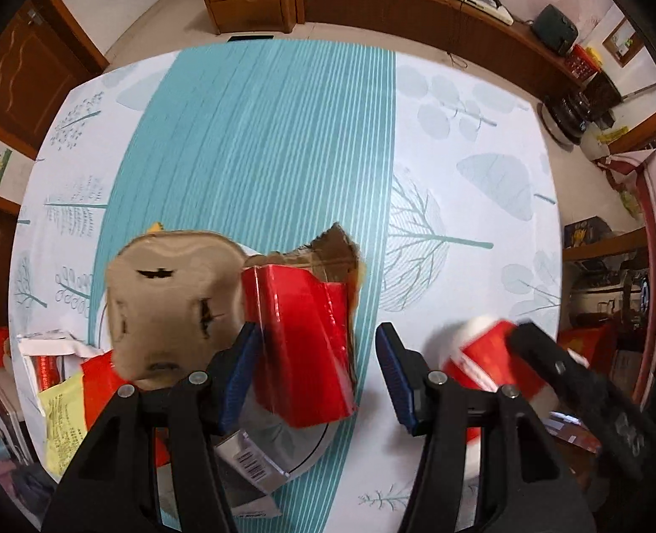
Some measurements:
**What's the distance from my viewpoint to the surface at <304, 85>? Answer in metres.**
The range from the camera to the surface at <304, 85> is 0.18 m.

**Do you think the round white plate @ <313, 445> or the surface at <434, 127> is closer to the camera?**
In the depth comparison of the round white plate @ <313, 445> and the surface at <434, 127>, the closer one is the round white plate @ <313, 445>.

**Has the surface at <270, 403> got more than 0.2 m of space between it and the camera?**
no

